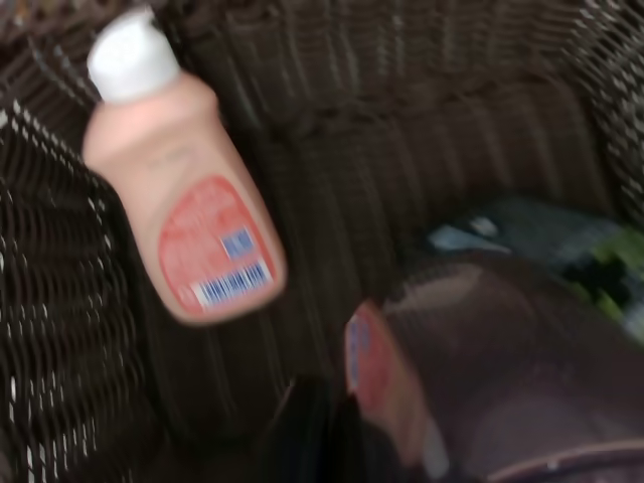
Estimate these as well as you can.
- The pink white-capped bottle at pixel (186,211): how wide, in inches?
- 1.7 inches
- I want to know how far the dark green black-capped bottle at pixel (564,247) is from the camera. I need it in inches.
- 8.9 inches
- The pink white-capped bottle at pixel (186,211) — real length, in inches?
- 4.5 inches
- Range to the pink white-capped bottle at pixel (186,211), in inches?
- 8.7 inches
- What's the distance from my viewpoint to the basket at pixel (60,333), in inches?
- 8.8 inches
